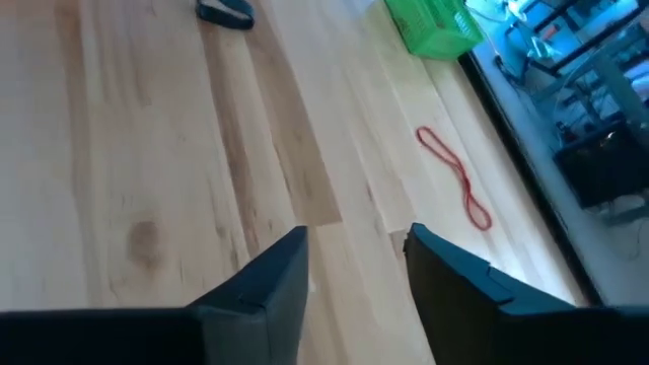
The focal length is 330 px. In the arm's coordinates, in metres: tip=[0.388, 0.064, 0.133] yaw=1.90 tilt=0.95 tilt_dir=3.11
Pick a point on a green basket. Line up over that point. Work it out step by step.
Green basket: at (438, 44)
Spot straight below the gripper: (251, 303)
Gap right in the picture ≈ 0.211 m
Gap up in the picture ≈ 0.353 m
Picture right, in the arm's axes = (cos(yaw), sin(yaw)) = (cos(1.90), sin(1.90)) = (-0.323, 0.946)
Picture up, in the arm's axes = (-sin(yaw), cos(yaw)) = (-0.946, -0.323)
Move = gap right × picture right + gap up × picture up = 0.211 × (-0.323, 0.946) + 0.353 × (-0.946, -0.323) = (-0.402, 0.086) m
Goal = tip + move = (0.388, 0.064) + (-0.402, 0.086) = (-0.014, 0.150) m
Length of the move = √((-0.402)² + 0.086²) = 0.411 m
Lined up before moving (within 0.02 m)? 0.411 ≥ 0.02, so no
